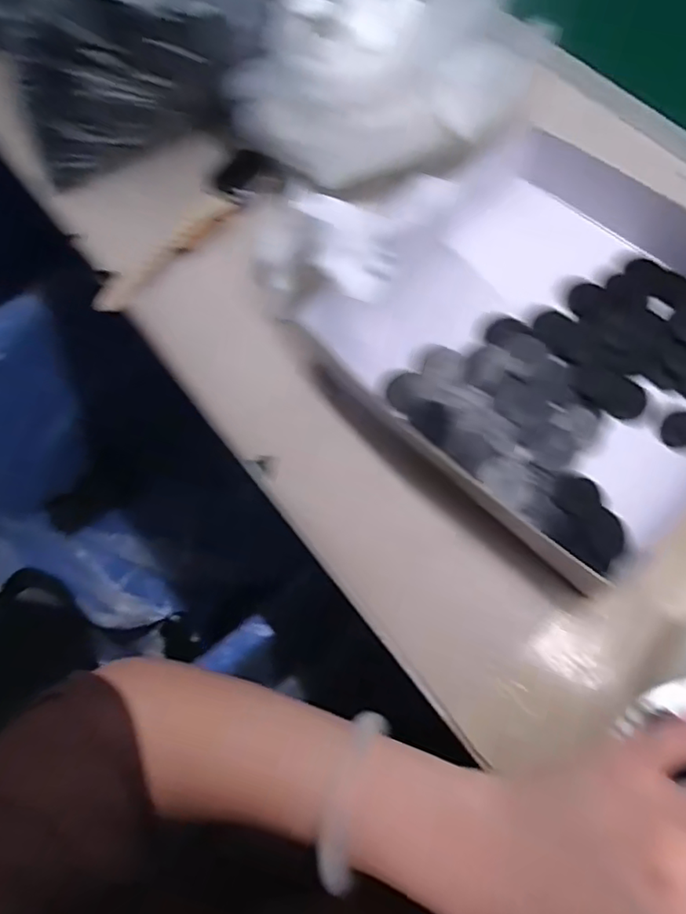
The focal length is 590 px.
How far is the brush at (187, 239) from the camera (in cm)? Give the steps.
Opposite edges: (261, 155), (107, 312)
Real size across the line of sight ~ 14.2 cm
Size in pixels = sqrt((261 - 107)**2 + (312 - 155)**2) = 220 px
Distance from the camera = focal length * real size / size in pixels = 590 * 14.2 / 220 = 38.1 cm
